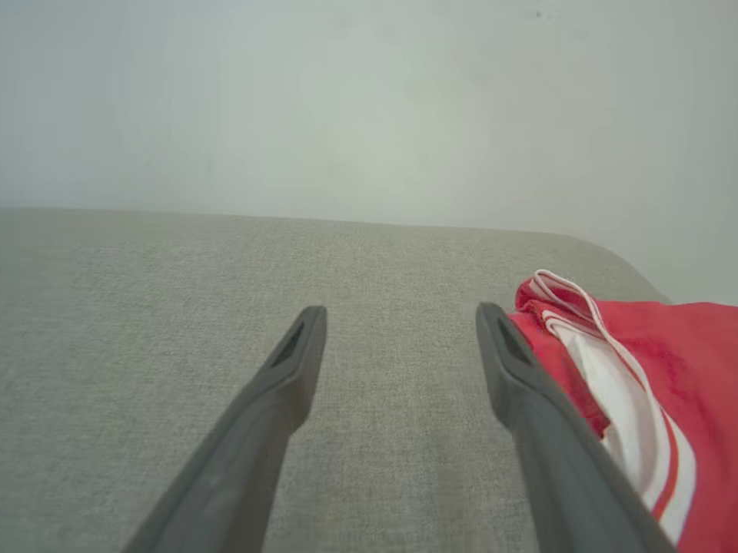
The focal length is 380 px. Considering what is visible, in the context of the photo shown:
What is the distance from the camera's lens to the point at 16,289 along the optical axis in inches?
9.19

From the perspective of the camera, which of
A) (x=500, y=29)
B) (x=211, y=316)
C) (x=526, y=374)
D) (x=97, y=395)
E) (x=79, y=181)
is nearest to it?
(x=526, y=374)

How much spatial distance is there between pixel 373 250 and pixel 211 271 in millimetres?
122

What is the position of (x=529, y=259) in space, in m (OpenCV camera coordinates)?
(0.151, -0.017, 0.343)

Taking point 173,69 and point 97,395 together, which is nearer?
point 97,395

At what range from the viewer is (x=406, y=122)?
495 millimetres

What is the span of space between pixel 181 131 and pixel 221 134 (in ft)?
0.16

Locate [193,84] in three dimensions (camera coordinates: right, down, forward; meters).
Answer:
(-0.204, -0.225, 0.481)

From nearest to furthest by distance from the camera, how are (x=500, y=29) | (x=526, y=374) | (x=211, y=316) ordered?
(x=526, y=374)
(x=211, y=316)
(x=500, y=29)

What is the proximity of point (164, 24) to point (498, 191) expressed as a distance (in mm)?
445

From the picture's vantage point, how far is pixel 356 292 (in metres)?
0.26

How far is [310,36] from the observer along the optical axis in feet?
1.49

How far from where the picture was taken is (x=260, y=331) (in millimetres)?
221

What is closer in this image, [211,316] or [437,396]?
[437,396]

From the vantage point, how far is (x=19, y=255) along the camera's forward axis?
10.35 inches

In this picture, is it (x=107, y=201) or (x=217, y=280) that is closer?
(x=217, y=280)

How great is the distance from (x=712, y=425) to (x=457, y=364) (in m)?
0.12

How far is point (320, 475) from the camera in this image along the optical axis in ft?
0.51

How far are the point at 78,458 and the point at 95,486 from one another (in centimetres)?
1.6

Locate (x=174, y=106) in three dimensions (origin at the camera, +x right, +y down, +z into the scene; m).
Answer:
(-0.231, -0.204, 0.493)

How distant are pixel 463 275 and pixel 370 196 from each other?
0.28 meters

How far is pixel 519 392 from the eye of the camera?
0.257 feet

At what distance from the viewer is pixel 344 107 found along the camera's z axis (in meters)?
0.49
